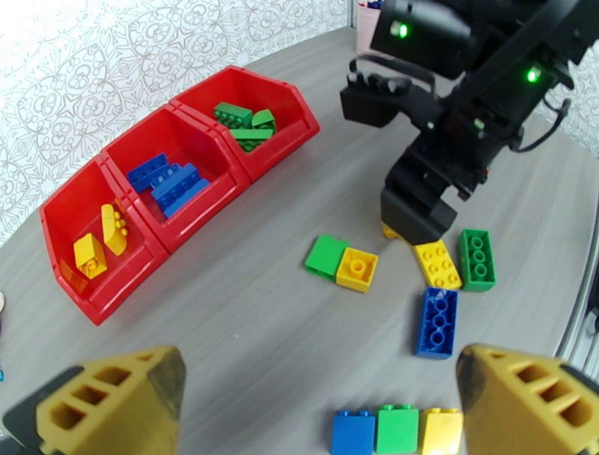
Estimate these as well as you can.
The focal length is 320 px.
Question: If the green brick seen at x=323, y=261 tows the blue lego seen at x=439, y=305 behind it, which way is the pair heading in the image, right or left?
Answer: Left

Question: From the wrist camera's view, if the gripper slides right, is it moving away from or toward the blue brick seen at x=140, y=177?
Answer: Away from

Question: If the camera photo were rotated 180 degrees, which side of the blue brick seen at x=140, y=177 would the green brick seen at x=323, y=261 appear on: right or left?
Answer: Left

Question: Splitting the image down the middle, would the right piece hold less or more of the blue lego seen at x=439, y=305 than the left piece?
Answer: More

